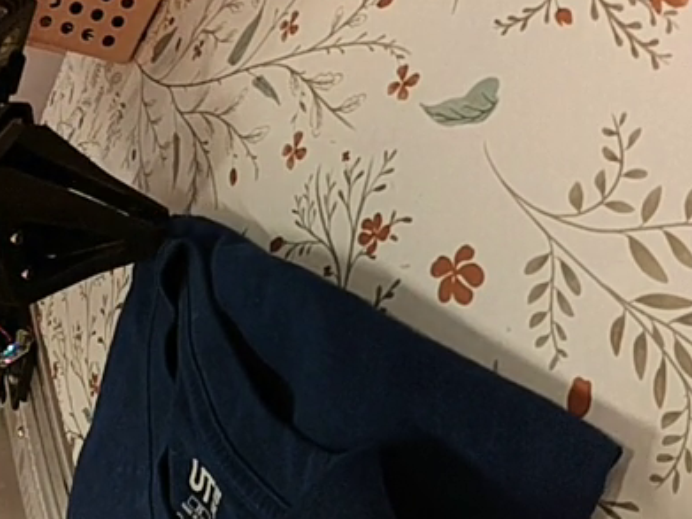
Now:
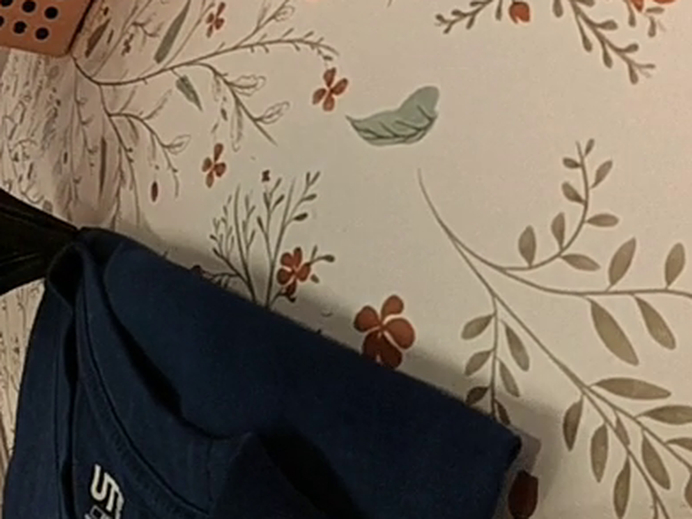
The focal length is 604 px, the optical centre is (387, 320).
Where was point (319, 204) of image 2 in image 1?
[396, 176]
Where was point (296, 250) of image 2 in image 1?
[376, 216]
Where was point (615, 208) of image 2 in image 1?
[644, 164]
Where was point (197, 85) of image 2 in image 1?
[274, 83]
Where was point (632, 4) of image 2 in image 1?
[653, 8]
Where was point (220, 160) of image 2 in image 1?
[300, 145]
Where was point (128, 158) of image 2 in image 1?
[203, 150]
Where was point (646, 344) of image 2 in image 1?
[673, 266]
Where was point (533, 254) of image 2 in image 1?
[581, 203]
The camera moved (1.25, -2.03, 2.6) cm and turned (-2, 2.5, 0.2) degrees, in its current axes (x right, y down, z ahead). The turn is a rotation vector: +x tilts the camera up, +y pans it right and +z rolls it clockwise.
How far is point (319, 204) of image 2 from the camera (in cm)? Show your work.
Same point in image 1: (396, 176)
Lens distortion: small
With the camera's turn undone = (396, 176) rotated by (2, -2.5, -0.2) degrees = (369, 153)
Shift in y = 153 − 204 = -51 px
Pixels from centre = 153 − 320 = -167 px
Depth = (focal length × move down − pixels from centre × move ahead) ÷ shift = (604 × (-2.03) − (-167) × 2.6) ÷ (-51) = (-1226.12 − (-434.2)) ÷ (-51) = -791.92 ÷ (-51) = 15.5 cm
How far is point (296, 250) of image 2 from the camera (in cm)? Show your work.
Same point in image 1: (376, 216)
Lens distortion: small
With the camera's turn undone = (376, 216) rotated by (2, -2.5, -0.2) degrees = (349, 194)
Shift in y = 194 − 250 = -56 px
Pixels from centre = 194 − 320 = -126 px
Depth = (focal length × move down − pixels from centre × move ahead) ÷ shift = (604 × (-2.03) − (-126) × 2.6) ÷ (-56) = (-1226.12 − (-327.6)) ÷ (-56) = -898.52 ÷ (-56) = 16.0 cm
